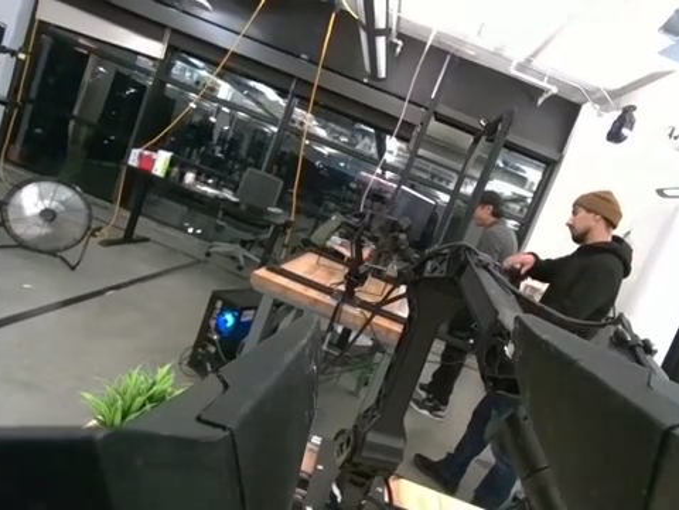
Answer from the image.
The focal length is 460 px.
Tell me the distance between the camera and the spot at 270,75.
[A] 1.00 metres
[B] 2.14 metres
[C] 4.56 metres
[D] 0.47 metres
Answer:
[C] 4.56 metres
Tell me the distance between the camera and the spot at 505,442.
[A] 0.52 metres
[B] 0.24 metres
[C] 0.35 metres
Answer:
[C] 0.35 metres
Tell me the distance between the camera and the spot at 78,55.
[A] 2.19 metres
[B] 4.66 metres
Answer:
[B] 4.66 metres
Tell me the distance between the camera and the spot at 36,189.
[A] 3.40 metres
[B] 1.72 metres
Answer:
[A] 3.40 metres
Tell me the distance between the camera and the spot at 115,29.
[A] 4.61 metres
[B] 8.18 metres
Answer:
[A] 4.61 metres
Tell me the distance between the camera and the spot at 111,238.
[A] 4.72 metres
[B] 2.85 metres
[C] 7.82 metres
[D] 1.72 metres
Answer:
[A] 4.72 metres
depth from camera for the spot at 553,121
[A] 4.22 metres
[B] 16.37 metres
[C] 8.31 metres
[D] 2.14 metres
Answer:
[A] 4.22 metres
